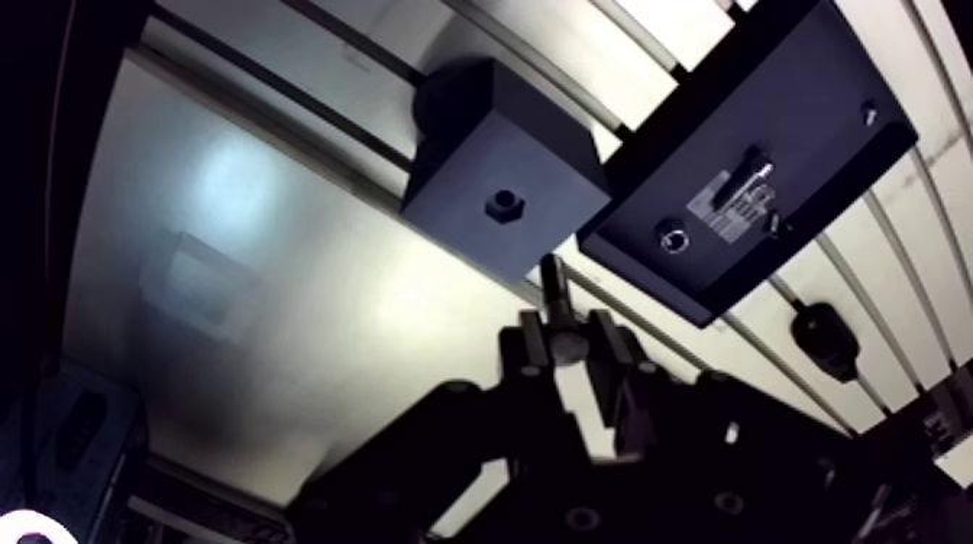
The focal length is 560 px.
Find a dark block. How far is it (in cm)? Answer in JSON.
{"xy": [478, 151], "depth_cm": 24.7}
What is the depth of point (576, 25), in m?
0.269
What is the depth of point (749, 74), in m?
0.247
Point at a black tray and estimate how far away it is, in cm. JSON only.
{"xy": [811, 88], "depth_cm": 27.0}
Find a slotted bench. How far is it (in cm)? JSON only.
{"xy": [322, 77], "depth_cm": 29.5}
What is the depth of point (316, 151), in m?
0.328
